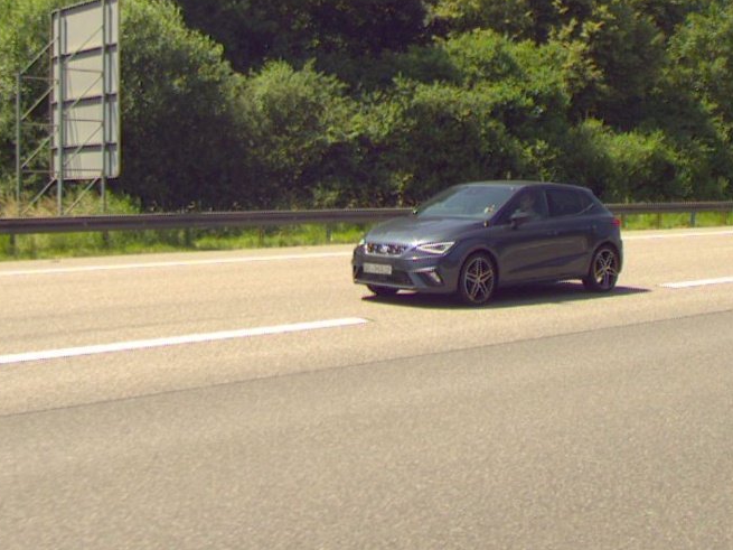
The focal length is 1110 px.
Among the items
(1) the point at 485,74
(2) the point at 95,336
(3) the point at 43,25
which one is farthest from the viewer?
(1) the point at 485,74

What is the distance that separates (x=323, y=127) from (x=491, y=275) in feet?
64.0

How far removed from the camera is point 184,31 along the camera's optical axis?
33.6 metres

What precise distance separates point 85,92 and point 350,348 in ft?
51.6

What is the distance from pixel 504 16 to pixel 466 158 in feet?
35.8

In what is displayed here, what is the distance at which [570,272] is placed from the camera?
14425mm

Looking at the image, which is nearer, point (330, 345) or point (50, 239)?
point (330, 345)

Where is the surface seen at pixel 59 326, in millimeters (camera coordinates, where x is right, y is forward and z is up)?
(-3028, 10859, -485)

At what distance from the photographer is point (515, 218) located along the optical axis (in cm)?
1378

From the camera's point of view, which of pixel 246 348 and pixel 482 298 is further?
pixel 482 298

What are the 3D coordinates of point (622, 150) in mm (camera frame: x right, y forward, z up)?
(9533, 41995, 4497)

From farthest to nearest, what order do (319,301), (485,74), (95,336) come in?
1. (485,74)
2. (319,301)
3. (95,336)

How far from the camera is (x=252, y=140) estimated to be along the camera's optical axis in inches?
1254

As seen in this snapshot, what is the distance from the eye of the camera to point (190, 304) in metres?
12.8

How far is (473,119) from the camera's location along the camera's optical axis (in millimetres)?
35734

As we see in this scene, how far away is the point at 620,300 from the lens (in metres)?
13.7

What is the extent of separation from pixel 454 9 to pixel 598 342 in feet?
124

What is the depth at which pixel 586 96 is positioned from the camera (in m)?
45.0

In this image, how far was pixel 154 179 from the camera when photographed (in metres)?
29.2

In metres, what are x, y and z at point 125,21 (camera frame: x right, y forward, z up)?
(-6.13, 27.53, 6.17)

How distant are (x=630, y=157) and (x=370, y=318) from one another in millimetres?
32418

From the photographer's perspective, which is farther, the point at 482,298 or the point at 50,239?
the point at 50,239

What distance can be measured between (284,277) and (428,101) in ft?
63.5
